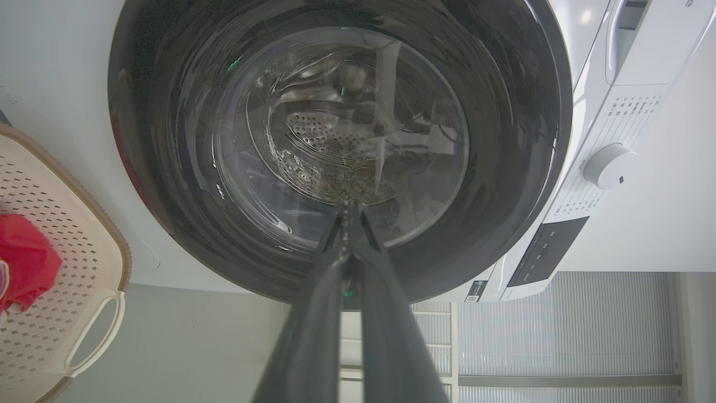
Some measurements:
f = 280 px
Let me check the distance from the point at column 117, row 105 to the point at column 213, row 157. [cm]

Estimated: 11.0 centimeters.

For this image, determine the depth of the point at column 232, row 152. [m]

Its depth is about 0.358 meters.

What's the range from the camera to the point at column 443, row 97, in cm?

The camera is 29.4 centimeters from the point at column 443, row 97.

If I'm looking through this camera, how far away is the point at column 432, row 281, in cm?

Maybe 39.8 centimeters.

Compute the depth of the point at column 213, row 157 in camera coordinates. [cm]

That's 34.9 centimeters.

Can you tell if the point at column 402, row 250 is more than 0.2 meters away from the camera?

Yes.

